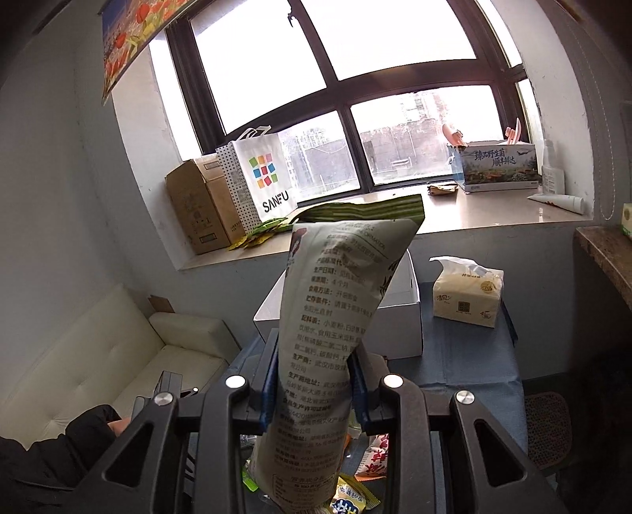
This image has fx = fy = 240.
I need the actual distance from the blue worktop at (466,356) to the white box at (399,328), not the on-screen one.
About 13.8 cm.
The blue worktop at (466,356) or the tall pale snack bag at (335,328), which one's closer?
That's the tall pale snack bag.
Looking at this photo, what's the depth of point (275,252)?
Around 69.5 cm.
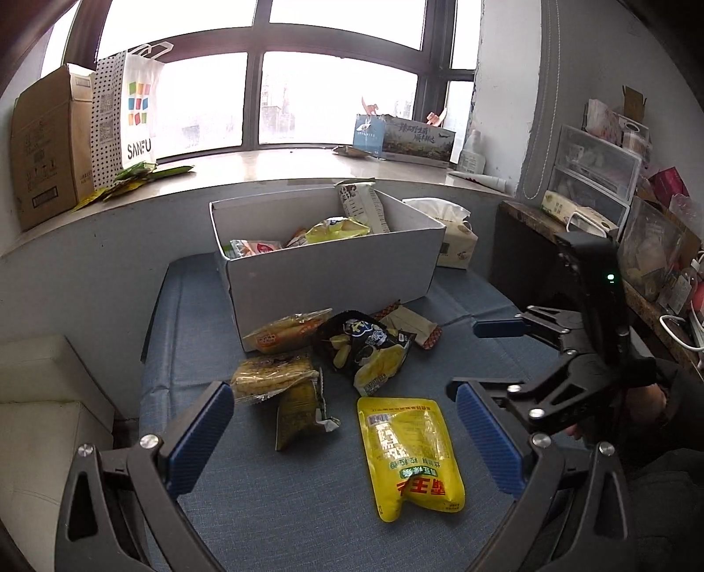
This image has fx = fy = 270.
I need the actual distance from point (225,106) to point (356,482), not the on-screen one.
About 109.4 cm.
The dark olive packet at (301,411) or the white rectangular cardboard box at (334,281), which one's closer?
That's the dark olive packet.
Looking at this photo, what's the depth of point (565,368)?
Around 13.2 cm.
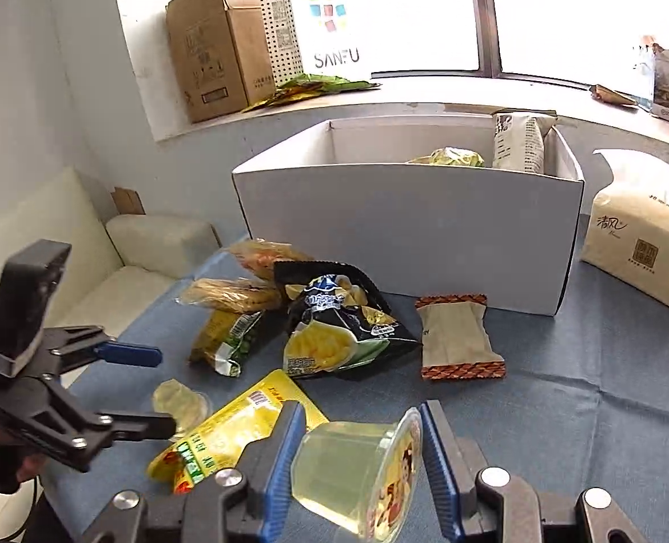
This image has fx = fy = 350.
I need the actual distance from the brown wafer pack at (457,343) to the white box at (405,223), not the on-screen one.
About 9.8 cm.
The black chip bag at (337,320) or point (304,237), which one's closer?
That's the black chip bag at (337,320).
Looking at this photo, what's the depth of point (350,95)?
Around 61.0 cm.
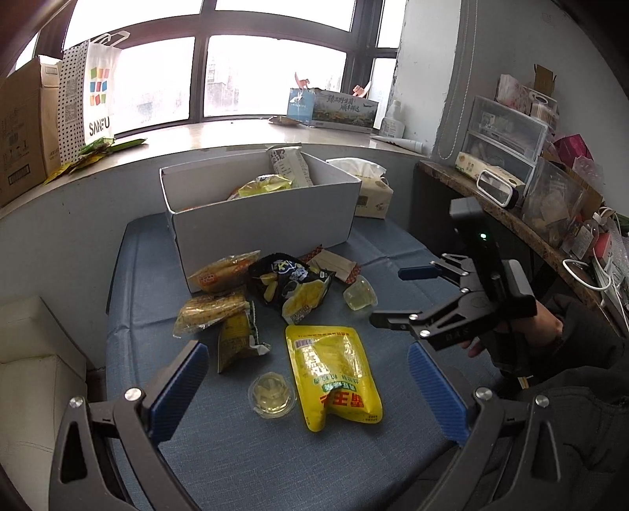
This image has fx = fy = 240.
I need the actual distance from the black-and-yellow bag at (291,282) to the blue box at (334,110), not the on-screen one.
About 80.1 cm.
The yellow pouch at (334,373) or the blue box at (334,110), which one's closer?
That's the yellow pouch.
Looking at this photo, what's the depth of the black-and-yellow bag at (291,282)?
Around 27.9 cm.
